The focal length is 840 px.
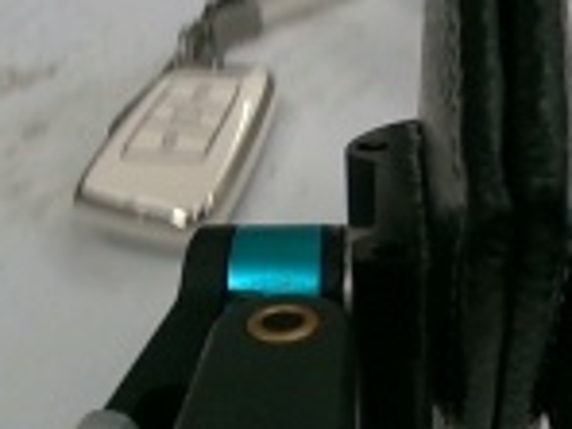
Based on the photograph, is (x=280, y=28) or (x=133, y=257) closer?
(x=133, y=257)

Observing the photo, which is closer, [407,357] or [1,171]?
[407,357]

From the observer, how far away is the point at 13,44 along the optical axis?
0.323m

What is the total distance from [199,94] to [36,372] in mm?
90

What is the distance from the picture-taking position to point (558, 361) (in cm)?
8.5

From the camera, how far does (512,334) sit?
0.075m

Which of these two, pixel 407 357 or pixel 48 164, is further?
pixel 48 164

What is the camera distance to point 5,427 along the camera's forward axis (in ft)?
0.686

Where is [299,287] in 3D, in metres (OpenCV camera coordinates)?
(0.002, 0.008, 0.089)

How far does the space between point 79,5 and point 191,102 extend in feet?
0.352

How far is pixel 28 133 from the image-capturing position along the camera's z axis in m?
0.285

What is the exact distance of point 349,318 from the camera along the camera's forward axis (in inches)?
3.05

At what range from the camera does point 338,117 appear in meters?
0.267

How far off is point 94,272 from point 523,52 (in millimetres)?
185

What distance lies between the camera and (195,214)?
0.227 metres

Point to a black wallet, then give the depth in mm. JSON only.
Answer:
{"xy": [496, 67], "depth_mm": 72}

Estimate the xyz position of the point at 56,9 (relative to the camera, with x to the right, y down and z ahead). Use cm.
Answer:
(-8.5, -7.7, 33.5)

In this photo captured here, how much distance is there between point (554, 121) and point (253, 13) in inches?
9.28
